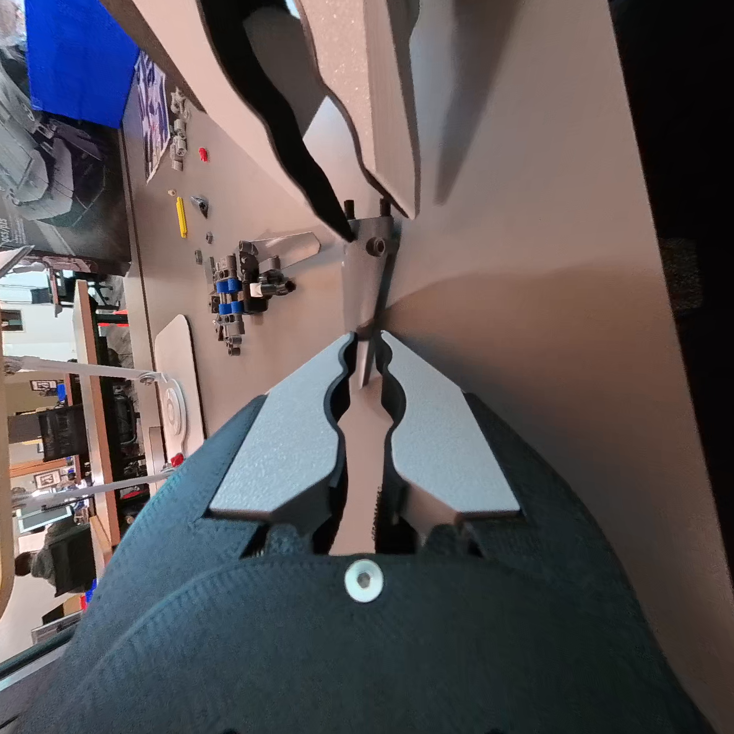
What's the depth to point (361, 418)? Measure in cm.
About 16.9 cm

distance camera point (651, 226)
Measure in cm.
About 8.3 cm

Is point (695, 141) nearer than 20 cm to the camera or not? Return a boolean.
True

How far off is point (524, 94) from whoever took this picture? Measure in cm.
About 10.1 cm

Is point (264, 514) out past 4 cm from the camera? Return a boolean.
True

